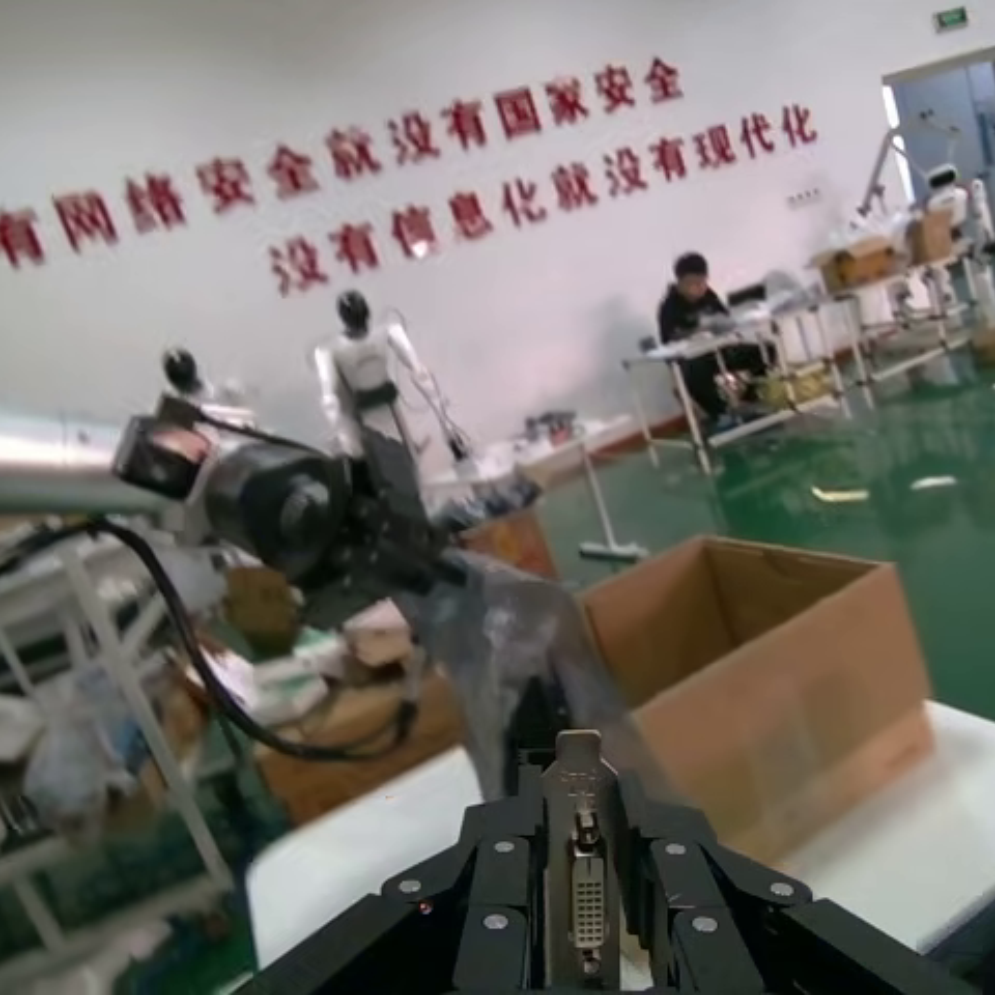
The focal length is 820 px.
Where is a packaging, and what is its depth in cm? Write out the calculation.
Position in the image: (865, 260)
Opposite edges: (823, 275), (894, 251)
Size in pixels = √((894 - 823)² + (275 - 251)²) = 75 px
Physical size ≈ 39.9 cm
Depth = focal length · physical size / size in pixels = 820 · 39.9 / 75 = 436.2 cm
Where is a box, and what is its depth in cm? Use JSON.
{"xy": [763, 664], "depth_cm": 57.1}
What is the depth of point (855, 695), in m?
0.608
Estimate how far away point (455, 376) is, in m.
4.941
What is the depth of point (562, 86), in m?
4.911
